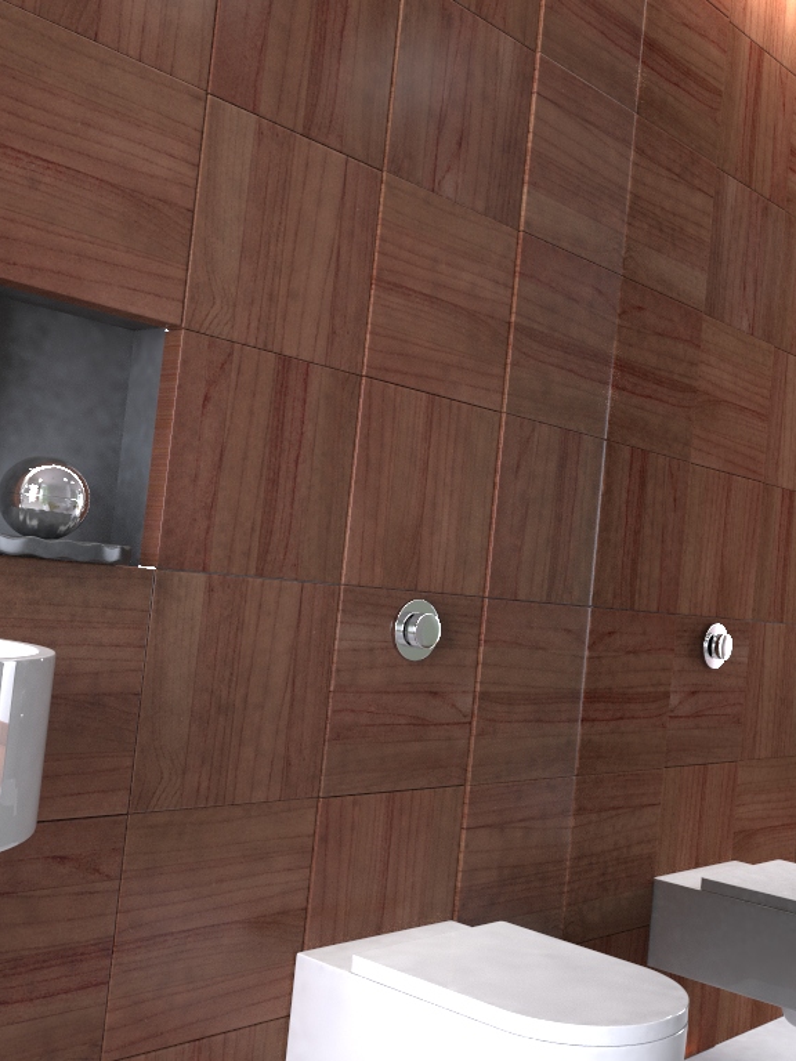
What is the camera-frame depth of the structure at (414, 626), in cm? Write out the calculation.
Edges: (417, 599), (417, 660)
Actual size across the view ≈ 9.7 cm
Size in pixels = 660 - 599 = 61 px
Focal length ≈ 1230 px
Depth = focal length * actual size / size in pixels = 1230 * 9.7 / 61 = 195.6 cm
